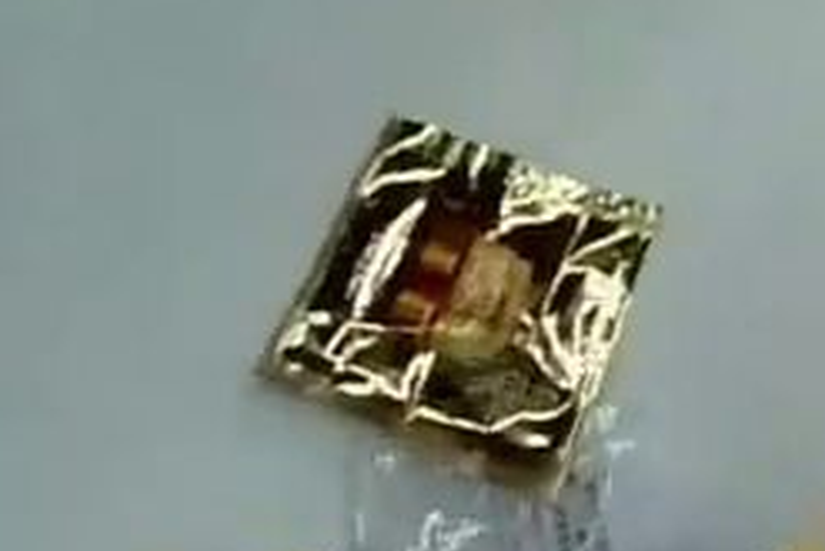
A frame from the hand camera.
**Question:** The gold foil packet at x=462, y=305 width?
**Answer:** That'd be about 6.2 cm.

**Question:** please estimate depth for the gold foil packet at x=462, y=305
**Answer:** 13.7 cm.

